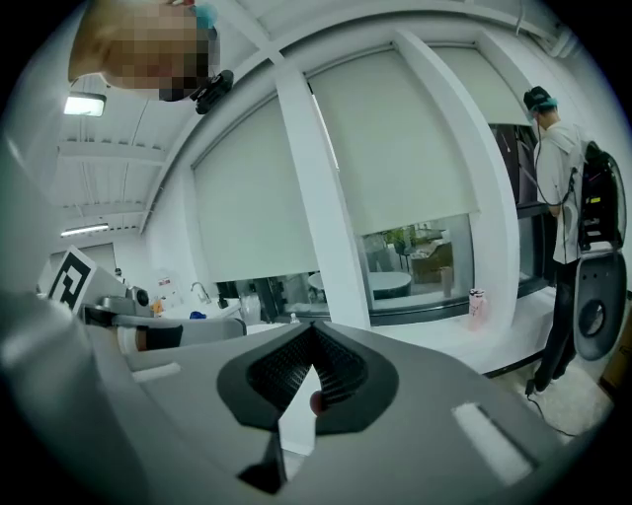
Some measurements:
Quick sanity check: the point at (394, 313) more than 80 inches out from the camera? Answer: no
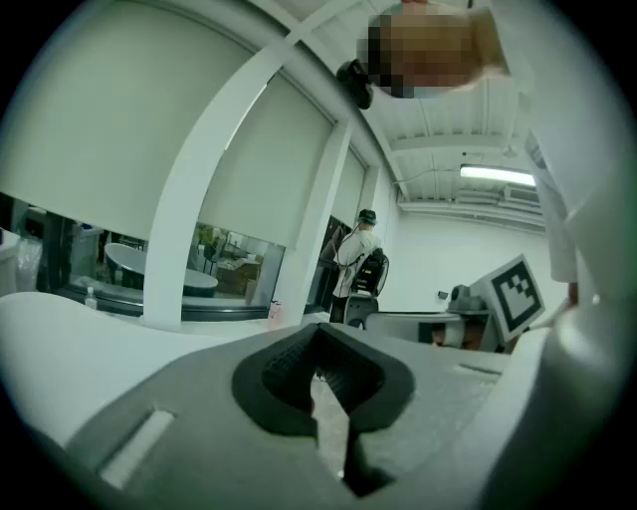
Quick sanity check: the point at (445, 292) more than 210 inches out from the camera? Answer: no
